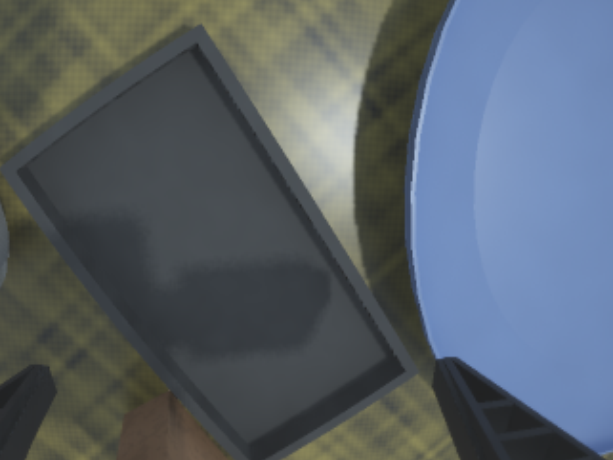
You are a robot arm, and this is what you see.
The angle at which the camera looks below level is 71°.
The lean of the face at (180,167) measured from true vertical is 90°.
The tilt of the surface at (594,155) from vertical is 90°.
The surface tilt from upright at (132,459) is 0°.
